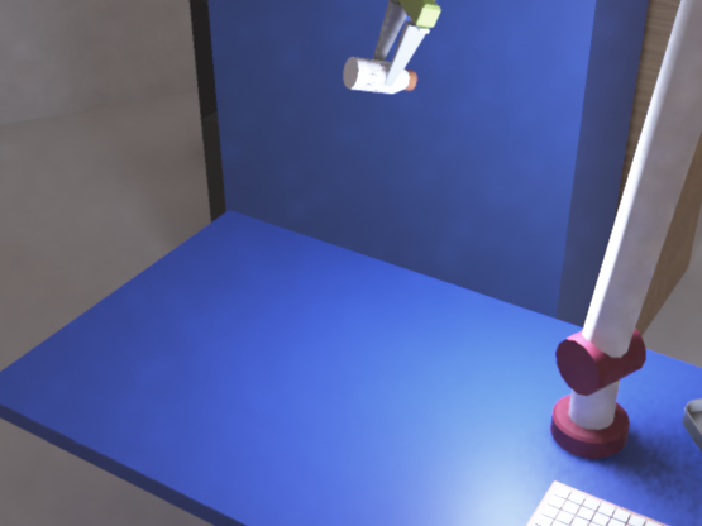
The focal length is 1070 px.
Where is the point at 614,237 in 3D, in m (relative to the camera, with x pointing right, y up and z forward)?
(0.302, 0.030, 1.227)

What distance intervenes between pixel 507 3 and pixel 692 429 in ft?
2.643

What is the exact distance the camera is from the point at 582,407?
54.04 inches

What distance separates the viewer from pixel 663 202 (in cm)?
116.4

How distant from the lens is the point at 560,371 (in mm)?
1365

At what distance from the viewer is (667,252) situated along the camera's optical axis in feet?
8.621

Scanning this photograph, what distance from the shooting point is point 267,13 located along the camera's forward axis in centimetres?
212.7

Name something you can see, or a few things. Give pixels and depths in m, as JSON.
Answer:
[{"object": "bottle", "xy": [375, 76], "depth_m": 1.543}]

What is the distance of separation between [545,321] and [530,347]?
0.071m

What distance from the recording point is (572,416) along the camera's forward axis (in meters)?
1.396

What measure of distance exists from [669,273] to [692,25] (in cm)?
178.3

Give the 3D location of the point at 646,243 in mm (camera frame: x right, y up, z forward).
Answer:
(332, 22, 1199)

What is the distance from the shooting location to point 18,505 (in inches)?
86.98

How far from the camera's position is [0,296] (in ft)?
9.333
